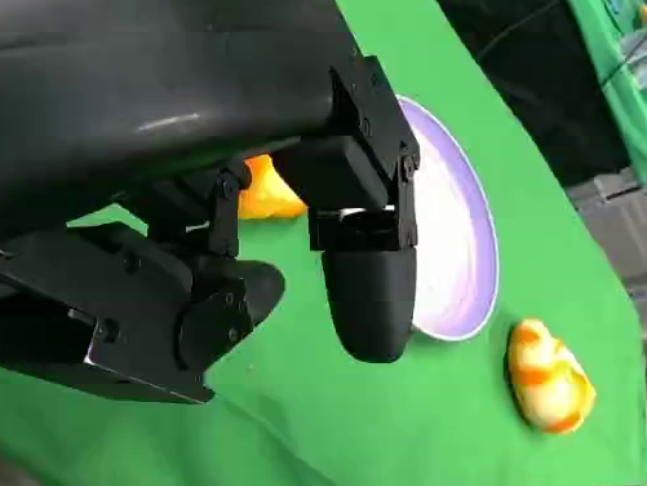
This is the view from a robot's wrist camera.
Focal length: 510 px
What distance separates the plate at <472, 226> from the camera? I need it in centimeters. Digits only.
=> 46.7
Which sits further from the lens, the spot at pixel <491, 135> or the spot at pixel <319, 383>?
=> spot at pixel <491, 135>
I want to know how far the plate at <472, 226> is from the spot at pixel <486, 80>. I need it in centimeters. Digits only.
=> 24.3
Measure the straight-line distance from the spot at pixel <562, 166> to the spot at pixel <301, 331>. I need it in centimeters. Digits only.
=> 86.9
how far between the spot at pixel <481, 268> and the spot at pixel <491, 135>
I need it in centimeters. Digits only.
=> 19.9
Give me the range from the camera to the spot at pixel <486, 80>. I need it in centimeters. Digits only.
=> 61.6
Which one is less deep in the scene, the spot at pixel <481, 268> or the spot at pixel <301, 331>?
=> spot at pixel <301, 331>
